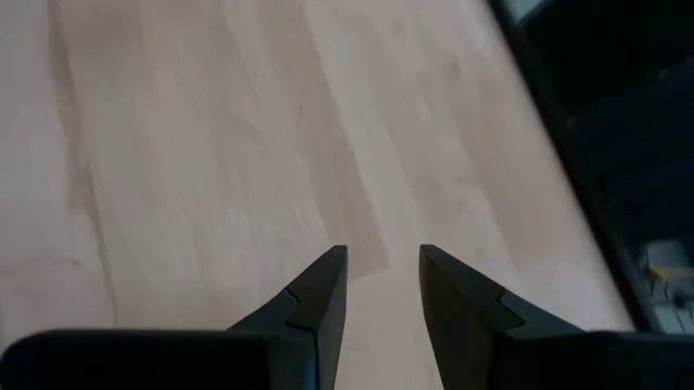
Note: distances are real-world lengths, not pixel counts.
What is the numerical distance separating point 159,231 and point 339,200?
0.131 m

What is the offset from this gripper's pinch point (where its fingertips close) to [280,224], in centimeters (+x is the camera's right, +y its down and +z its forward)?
(-6.1, 0.1, 14.8)

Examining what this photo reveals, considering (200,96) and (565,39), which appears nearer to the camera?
(200,96)

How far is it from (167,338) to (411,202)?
29.4 cm

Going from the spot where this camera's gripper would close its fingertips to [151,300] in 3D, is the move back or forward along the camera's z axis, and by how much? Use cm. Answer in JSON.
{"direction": "forward", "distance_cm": 9.8}

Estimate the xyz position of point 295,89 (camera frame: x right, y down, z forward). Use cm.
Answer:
(-4.6, -9.3, 30.1)

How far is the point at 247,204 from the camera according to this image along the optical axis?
251 millimetres

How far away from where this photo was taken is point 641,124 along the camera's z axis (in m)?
1.087

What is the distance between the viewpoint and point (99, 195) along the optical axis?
21.2 centimetres

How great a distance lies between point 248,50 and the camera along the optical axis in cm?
29.3

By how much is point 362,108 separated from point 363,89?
2.3 centimetres

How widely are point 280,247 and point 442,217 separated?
159 mm

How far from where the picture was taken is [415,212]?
0.317 meters

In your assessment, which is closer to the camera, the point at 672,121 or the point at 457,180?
the point at 457,180

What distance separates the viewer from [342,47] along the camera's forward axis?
34.2cm

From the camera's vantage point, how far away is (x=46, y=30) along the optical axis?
0.227 meters

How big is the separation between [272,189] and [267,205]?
0.014 m

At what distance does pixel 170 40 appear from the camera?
10.41 inches

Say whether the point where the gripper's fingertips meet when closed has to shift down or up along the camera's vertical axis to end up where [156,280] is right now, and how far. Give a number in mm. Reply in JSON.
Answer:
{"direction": "down", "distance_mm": 31}

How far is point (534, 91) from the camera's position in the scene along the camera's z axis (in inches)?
18.35

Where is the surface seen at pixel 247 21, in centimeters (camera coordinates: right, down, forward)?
(-8.8, -15.2, 30.2)

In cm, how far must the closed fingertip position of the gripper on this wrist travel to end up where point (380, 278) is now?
17.8

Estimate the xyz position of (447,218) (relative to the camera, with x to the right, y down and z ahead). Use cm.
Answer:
(9.2, 1.9, 33.3)

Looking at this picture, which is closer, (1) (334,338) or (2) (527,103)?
(1) (334,338)

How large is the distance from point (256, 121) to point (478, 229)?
23.1cm

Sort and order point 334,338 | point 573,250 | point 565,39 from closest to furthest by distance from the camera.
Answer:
point 334,338, point 573,250, point 565,39

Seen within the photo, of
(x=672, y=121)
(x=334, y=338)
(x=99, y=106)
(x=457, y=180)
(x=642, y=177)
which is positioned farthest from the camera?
(x=642, y=177)
